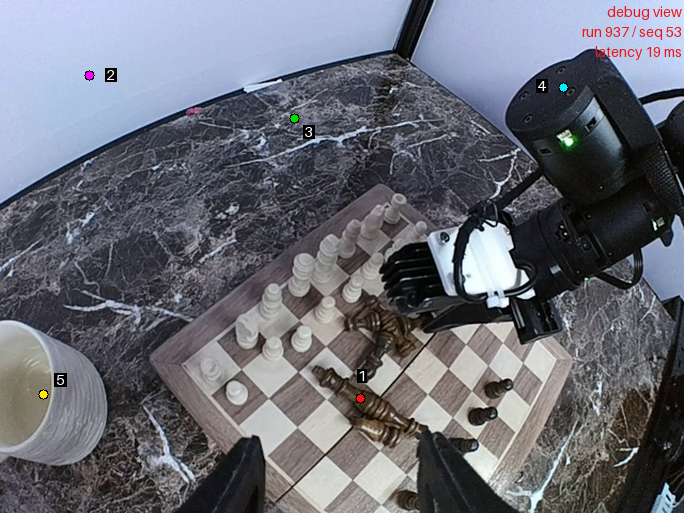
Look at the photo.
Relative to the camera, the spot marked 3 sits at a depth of 0.456 m.
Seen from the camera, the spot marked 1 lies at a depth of 0.252 m.
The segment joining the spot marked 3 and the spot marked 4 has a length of 0.366 m.
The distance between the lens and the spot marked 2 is 0.317 m.
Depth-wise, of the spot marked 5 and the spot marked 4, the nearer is the spot marked 4.
